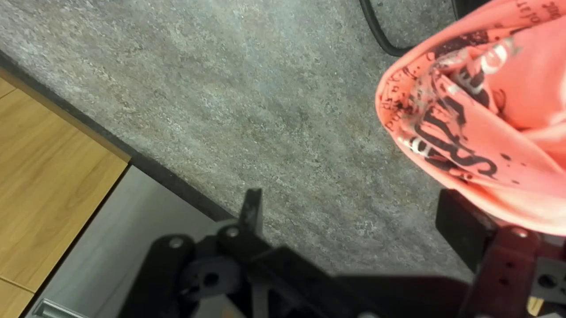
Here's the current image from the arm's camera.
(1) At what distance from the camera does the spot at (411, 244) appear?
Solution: approximately 1.75 m
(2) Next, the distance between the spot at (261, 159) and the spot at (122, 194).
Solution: approximately 0.60 m
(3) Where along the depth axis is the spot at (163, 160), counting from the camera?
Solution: approximately 1.59 m
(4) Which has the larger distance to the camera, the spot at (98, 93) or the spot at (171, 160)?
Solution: the spot at (171, 160)
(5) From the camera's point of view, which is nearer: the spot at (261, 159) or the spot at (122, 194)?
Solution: the spot at (122, 194)
